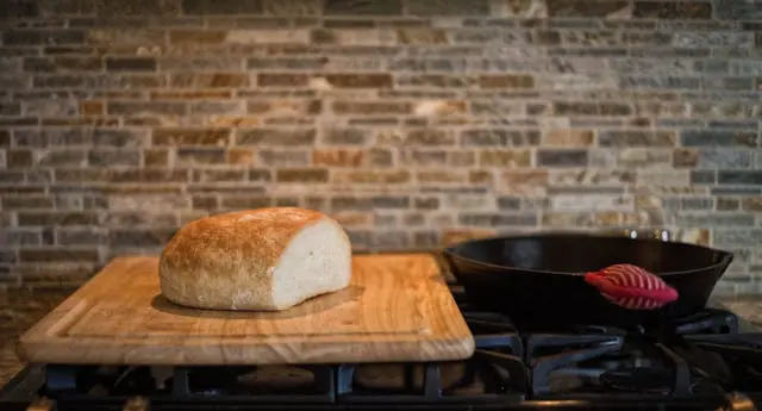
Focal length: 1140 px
Q: From the camera, how far is the wooden cutting board? A rough figure will do. Tell me briefly.
A: Its depth is about 1.1 m.
Q: Is the cast iron skillet more than 0.81 m from where the picture was taken? Reply YES or NO.
A: YES
Q: Of pixel <701, 106> and the loaf of bread, which one is farther from the camera? Tell me briefly.
A: Pixel <701, 106> is more distant.
Q: So how far away from us is pixel <544, 157> in this picture? A rough figure will do. Tell me briefly.
A: 1.5 m from the camera.
Q: Give me the depth of pixel <685, 312>. A rough figure will do. Tell me briefly.
A: 1.3 m, roughly.
Q: what depth is pixel <744, 238> at
A rough figure will do. Tell me briefly.
A: 1.5 m or so.
